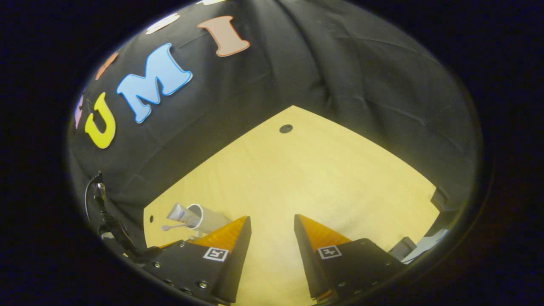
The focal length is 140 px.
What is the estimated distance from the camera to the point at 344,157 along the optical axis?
1.070 feet

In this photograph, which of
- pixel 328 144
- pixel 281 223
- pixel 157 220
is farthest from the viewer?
pixel 157 220

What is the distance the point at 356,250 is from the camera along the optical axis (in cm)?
6.0

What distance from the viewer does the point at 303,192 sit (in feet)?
1.049

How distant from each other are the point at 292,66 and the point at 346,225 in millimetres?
735

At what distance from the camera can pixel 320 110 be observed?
0.719 meters

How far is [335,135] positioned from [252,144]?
11.95 inches

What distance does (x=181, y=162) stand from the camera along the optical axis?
62.9 cm

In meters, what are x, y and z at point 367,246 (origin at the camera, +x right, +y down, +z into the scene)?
(0.068, 0.063, 0.061)

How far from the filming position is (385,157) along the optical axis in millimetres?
260

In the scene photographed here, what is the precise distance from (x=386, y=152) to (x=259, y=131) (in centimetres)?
48.5

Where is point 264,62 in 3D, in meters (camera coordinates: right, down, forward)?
(-0.015, -0.527, 0.463)

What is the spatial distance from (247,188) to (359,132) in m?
0.636

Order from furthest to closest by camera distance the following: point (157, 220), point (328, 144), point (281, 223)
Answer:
1. point (157, 220)
2. point (328, 144)
3. point (281, 223)

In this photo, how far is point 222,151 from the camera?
596mm

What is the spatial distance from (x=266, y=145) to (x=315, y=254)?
1.485ft

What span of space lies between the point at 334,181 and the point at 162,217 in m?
0.659

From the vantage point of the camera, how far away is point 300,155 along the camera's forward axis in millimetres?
402

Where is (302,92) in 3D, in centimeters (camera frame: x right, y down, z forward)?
(18.0, -43.3, 62.3)

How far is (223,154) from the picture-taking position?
57.0 centimetres

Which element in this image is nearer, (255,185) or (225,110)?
(255,185)

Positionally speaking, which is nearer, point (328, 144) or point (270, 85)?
point (328, 144)

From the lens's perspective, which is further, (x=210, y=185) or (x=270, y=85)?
(x=270, y=85)
